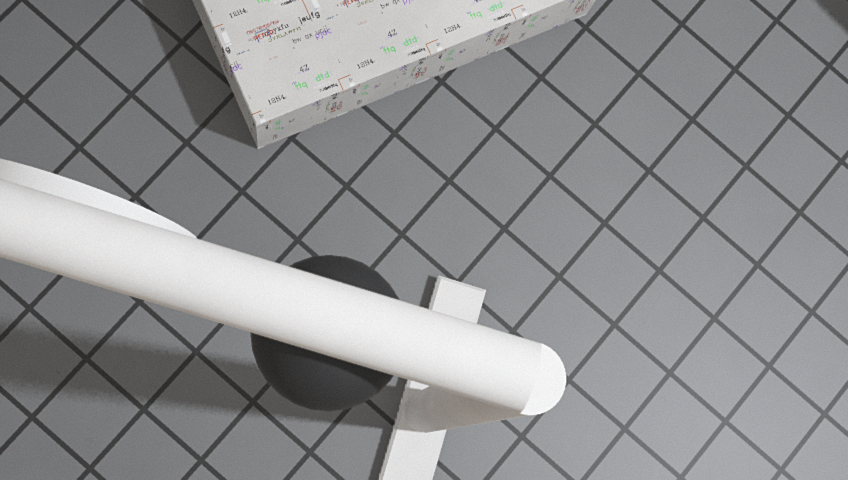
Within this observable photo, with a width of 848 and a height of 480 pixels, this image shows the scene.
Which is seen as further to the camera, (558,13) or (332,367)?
(558,13)

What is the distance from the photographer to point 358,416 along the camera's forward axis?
2.505ft

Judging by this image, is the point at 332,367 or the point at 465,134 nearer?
the point at 332,367

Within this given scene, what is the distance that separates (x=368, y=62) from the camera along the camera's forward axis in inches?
29.12

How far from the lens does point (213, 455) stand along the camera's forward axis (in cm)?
75.1

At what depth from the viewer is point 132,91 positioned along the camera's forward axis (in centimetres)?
78.1

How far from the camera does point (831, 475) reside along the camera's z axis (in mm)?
788

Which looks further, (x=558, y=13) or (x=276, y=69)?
(x=558, y=13)

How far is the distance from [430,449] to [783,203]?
27.3 centimetres

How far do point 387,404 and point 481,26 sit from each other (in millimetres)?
229

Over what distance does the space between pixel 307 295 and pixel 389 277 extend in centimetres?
35.9

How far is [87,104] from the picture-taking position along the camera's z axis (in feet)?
2.549

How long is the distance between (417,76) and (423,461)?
23.0cm

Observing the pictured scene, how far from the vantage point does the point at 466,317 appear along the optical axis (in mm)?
768

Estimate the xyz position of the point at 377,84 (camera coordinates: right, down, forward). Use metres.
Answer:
(-0.027, -0.091, 0.758)

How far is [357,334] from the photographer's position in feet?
1.381

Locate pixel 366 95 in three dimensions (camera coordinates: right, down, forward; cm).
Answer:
(-3.4, -8.7, 77.2)

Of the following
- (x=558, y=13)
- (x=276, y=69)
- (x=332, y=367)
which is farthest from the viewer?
(x=558, y=13)

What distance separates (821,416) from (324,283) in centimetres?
47.0

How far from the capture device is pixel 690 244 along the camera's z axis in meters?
0.803

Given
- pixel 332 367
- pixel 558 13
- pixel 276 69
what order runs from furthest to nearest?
1. pixel 558 13
2. pixel 276 69
3. pixel 332 367

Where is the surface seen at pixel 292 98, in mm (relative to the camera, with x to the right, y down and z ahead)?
(-75, -80, 731)

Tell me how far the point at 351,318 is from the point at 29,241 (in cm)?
10.7
